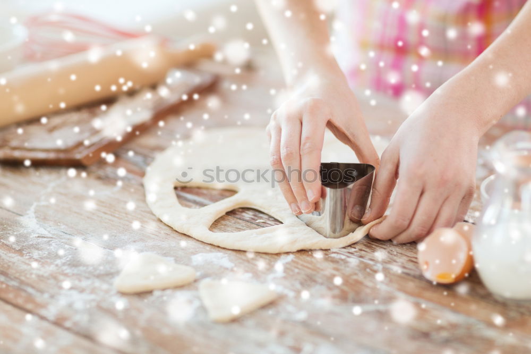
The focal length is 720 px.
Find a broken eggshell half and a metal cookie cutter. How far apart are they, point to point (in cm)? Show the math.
Broken eggshell half: at (447, 254), depth ≈ 54.4 cm
Metal cookie cutter: at (341, 198), depth ≈ 59.2 cm
Difference in the image plane ≈ 8.6 cm
Depth difference = 59.2 - 54.4 = 4.8 cm
Total distance = √(difference in the image plane² + depth difference²) = √(8.6² + 4.8²) = 9.8 cm
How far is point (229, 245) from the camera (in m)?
0.61
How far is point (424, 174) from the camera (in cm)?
56.8
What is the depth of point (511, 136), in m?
0.80
